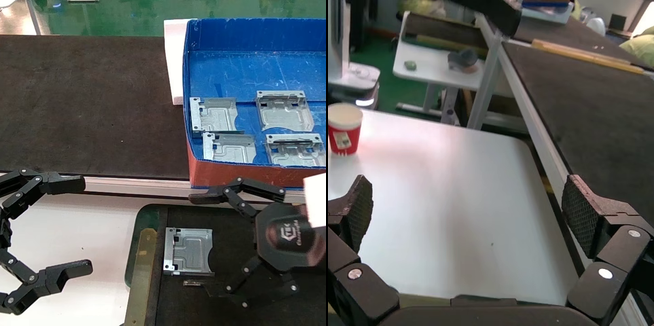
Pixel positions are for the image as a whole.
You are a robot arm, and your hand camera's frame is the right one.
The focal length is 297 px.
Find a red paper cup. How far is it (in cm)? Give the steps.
Location: (341, 129)
Opposite edges: (343, 103), (343, 155)
Size in the image = 155 − 103 = 52 px
True size ≈ 12.0 cm
Depth = focal length × true size / size in the image = 297 × 12.0 / 52 = 68.5 cm
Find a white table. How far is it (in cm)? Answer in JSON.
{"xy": [428, 204], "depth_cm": 65.3}
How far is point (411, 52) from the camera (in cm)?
152.6
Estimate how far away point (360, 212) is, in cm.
12.8
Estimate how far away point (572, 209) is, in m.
0.140
